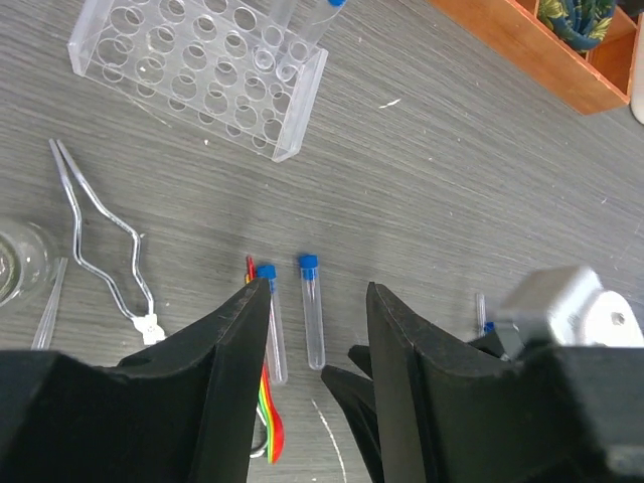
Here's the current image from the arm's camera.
Input: I need the approach-axis distance from the fingertips to the blue-capped test tube at (314, 327).
a) 5.7 centimetres
b) 3.5 centimetres
Output: a)
Input: What lateral correction lines the TCP up with the blue-capped test tube at (314, 327), in cm?
Output: 0.4 centimetres left
